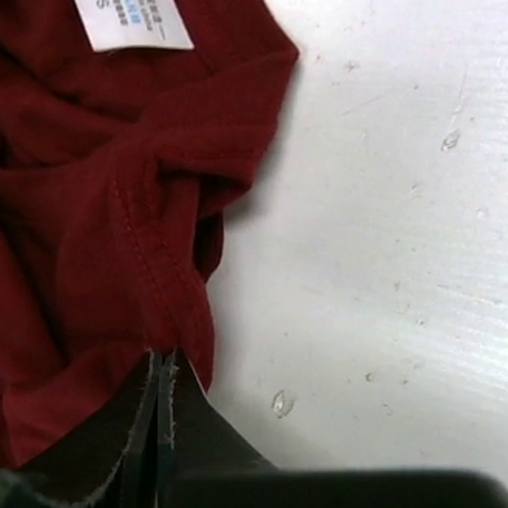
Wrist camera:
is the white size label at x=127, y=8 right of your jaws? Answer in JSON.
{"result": false}
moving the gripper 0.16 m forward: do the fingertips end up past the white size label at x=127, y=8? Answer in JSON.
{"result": true}
